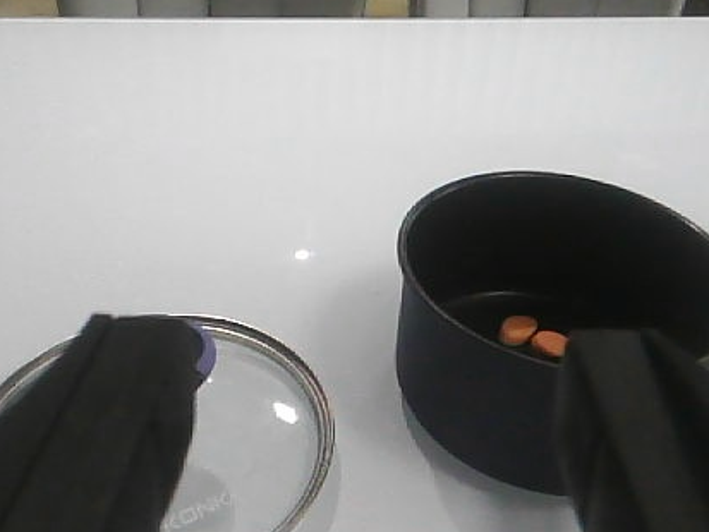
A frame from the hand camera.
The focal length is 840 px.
Given 83 cm, is the point at (550, 266) nearer the camera than that? Return a boolean.

True

Given 110 cm, is the point at (258, 167) nearer the camera than that? Return a boolean.

True

Given 100 cm, is the point at (630, 206) nearer the camera than that? Return a boolean.

True

Given 34 cm, is the point at (601, 172) nearer the camera than that? Return a boolean.

False

Given 70 cm, is the point at (637, 232) nearer the camera than that? Return a boolean.

True

Given 22 cm, is the point at (236, 441) nearer the camera than that? Return a boolean.

False

